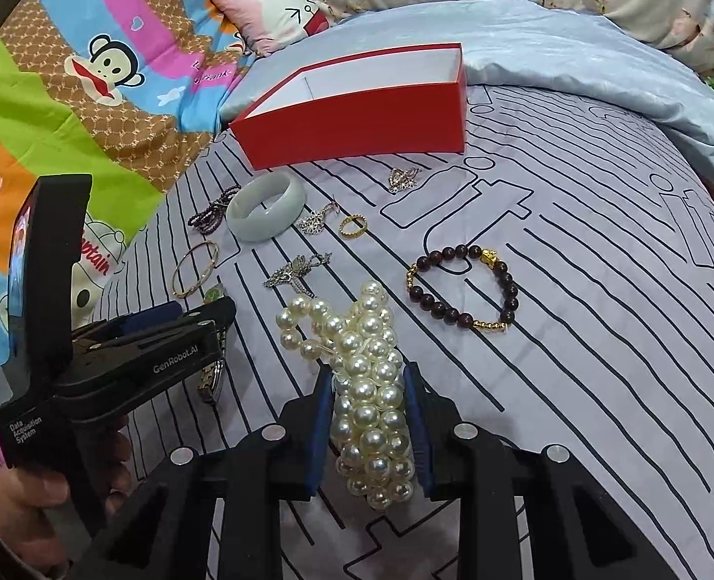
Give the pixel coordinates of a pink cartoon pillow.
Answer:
(279, 14)

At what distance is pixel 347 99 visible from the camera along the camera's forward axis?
0.220 meters

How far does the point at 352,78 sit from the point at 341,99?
192 mm

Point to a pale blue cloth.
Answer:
(591, 53)

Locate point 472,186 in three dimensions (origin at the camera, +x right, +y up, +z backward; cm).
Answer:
(8.4, 7.7, -20.7)

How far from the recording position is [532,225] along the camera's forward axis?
0.174 meters

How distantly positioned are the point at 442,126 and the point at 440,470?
0.242 m

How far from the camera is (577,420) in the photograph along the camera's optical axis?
0.107 meters

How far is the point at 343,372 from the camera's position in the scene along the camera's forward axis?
116 mm

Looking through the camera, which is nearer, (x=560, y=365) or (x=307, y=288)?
(x=560, y=365)

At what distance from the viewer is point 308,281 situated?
202mm

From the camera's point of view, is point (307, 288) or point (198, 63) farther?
point (198, 63)

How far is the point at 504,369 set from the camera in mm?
134

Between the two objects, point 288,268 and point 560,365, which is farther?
point 288,268

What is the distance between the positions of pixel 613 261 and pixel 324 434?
187mm

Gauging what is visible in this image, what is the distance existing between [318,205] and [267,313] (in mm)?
101

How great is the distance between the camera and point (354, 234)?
0.210 meters

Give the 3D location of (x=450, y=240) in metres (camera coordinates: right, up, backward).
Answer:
(0.059, 0.031, -0.186)

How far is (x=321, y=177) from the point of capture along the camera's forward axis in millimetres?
265
